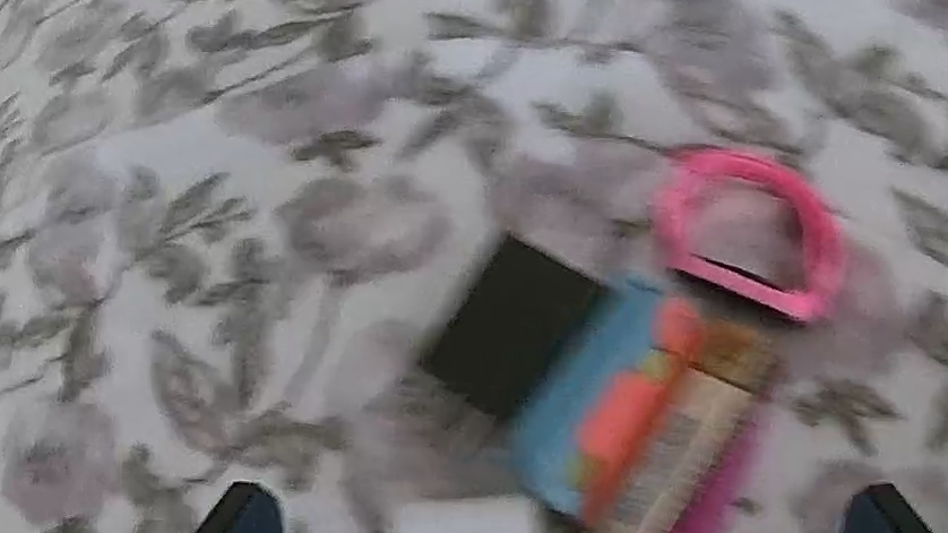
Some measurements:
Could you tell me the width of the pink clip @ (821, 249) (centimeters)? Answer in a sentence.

The pink clip @ (821, 249) is approximately 6.6 centimeters in width.

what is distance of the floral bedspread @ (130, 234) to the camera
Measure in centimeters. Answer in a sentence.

The z-distance from the camera to the floral bedspread @ (130, 234) is 26.8 centimeters.

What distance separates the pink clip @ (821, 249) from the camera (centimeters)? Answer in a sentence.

The pink clip @ (821, 249) lies at roughly 21.4 centimeters from the camera.

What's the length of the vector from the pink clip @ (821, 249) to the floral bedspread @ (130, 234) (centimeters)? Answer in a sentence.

The vector from the pink clip @ (821, 249) to the floral bedspread @ (130, 234) has a length of 28.2 centimeters.

